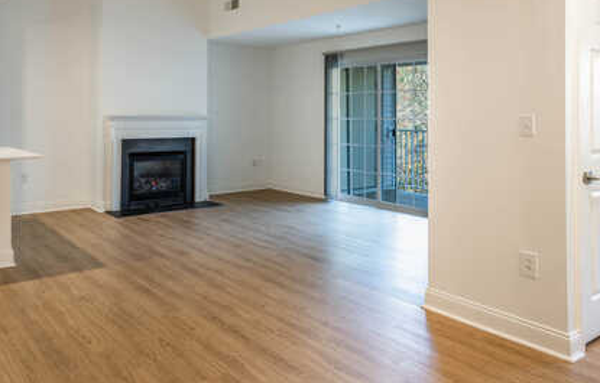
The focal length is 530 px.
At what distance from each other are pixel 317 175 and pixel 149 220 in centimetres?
280

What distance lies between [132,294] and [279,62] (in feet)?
18.5

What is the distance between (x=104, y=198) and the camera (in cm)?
658

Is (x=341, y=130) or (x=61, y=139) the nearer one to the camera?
(x=61, y=139)

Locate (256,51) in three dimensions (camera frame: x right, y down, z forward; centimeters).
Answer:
(-71, -228, 846)

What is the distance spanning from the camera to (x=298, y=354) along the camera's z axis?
9.14 feet

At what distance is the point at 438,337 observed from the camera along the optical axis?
3.03m

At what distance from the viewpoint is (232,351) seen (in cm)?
280

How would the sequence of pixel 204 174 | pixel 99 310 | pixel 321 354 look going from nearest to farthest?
pixel 321 354 < pixel 99 310 < pixel 204 174

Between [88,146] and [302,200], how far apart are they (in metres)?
3.05

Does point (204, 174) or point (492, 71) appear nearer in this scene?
point (492, 71)

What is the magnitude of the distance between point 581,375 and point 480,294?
65 cm

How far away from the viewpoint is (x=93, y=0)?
652 cm

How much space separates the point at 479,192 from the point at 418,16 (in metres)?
3.46

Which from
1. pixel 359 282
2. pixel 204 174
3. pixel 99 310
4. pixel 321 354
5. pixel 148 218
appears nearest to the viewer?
pixel 321 354

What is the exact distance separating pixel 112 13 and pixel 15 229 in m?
2.87

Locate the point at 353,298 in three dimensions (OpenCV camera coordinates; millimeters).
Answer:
(354, 718, 3655)

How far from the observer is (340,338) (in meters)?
2.99

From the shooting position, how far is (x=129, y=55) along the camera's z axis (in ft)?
21.7

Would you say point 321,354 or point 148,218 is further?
point 148,218

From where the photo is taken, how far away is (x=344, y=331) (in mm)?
3098

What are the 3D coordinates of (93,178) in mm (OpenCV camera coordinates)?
(-2700, -171, 6729)

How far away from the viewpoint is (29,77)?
244 inches
